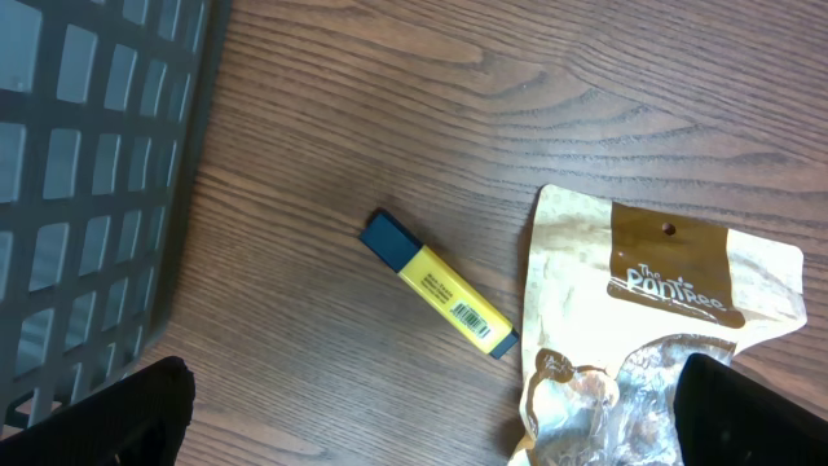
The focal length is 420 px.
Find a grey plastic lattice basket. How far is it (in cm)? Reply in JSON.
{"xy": [110, 60], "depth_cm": 16.0}
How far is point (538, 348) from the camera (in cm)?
25.1
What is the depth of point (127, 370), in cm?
24.0
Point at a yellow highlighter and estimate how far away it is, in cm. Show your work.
Position in the image: (395, 245)
Edge pixels: (370, 221), (508, 348)
Size in pixels = √((508 - 370)² + (348 - 221)²) = 188 px
Real size ≈ 11.5 cm
Distance from the camera = focal length · real size / size in pixels = 420 · 11.5 / 188 = 25.7 cm
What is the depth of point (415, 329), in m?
0.276
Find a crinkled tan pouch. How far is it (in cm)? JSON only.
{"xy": [660, 286], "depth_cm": 22.5}
